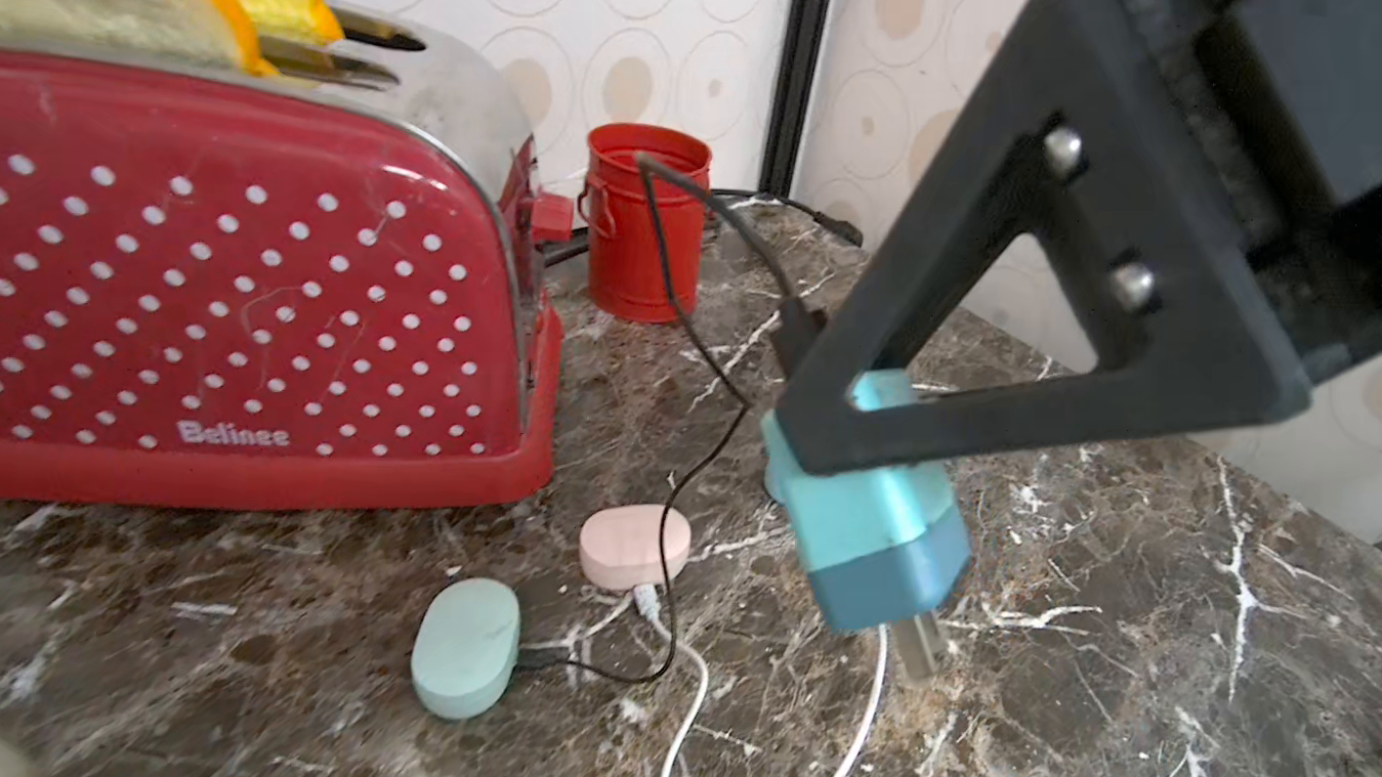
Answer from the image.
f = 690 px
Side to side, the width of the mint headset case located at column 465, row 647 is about 44 mm.
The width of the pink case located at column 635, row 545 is 59 mm.
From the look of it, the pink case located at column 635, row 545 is 368 mm from the camera.
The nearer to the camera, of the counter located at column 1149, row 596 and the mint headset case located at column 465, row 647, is the mint headset case.
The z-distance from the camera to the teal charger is 132 mm.
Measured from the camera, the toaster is 277 mm away.
